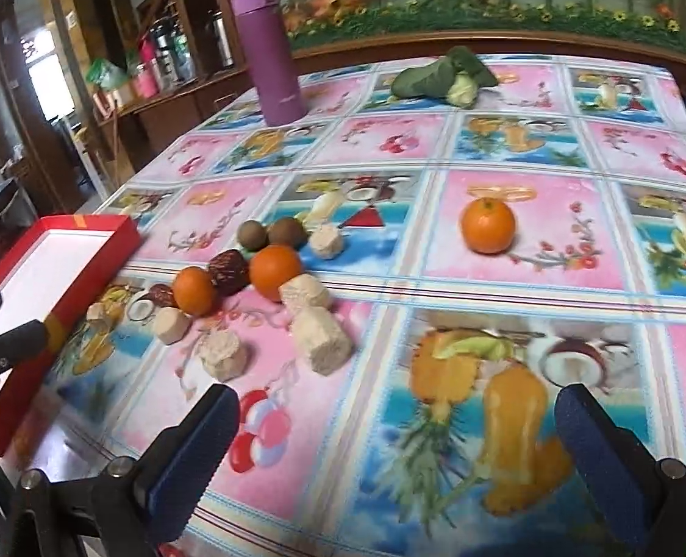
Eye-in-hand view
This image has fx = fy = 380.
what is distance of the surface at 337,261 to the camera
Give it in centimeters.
24.9 cm
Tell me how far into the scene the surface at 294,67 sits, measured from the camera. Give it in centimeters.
46.8 cm
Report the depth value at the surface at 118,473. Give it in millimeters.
65 mm
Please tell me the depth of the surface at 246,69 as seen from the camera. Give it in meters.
1.395 m
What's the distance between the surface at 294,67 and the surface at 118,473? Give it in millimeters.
527 mm
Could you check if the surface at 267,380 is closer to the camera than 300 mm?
yep
